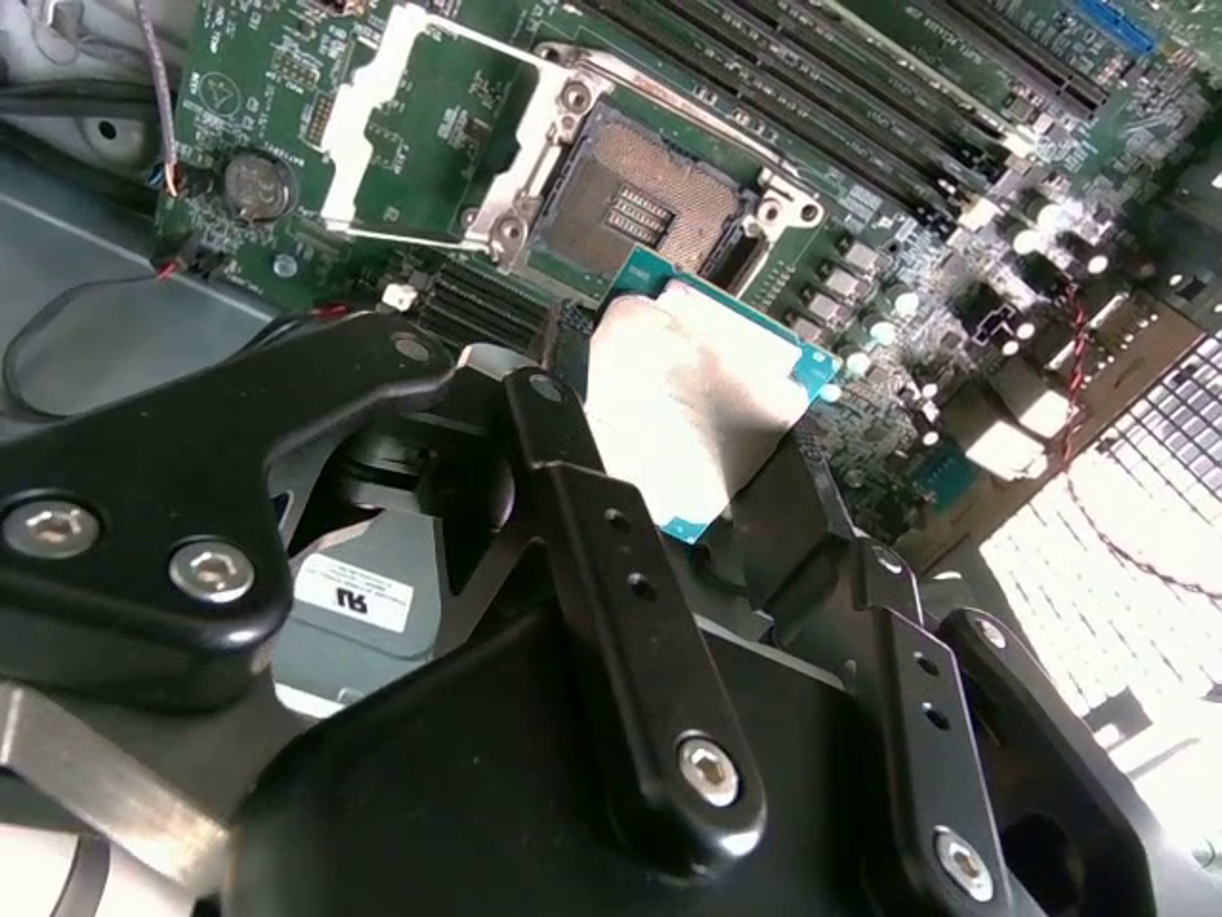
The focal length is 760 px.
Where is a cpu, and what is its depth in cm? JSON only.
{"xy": [703, 394], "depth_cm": 14.7}
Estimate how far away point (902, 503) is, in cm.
30.7
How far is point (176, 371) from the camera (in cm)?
22.6
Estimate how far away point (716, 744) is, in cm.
6.7
